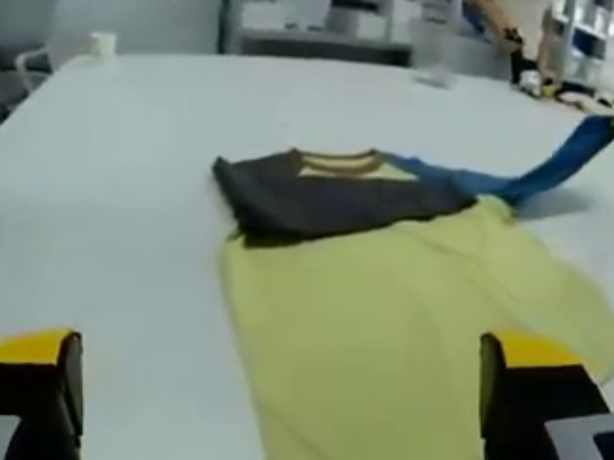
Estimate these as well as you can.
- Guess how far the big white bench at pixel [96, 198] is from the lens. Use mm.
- About 380 millimeters
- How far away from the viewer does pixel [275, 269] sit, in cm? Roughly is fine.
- About 33 centimeters
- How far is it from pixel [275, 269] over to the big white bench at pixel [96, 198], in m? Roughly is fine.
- About 0.21 meters
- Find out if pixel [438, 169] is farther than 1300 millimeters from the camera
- No
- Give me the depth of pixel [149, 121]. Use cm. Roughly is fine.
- About 57 centimeters
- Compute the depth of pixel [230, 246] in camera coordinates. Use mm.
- About 345 millimeters
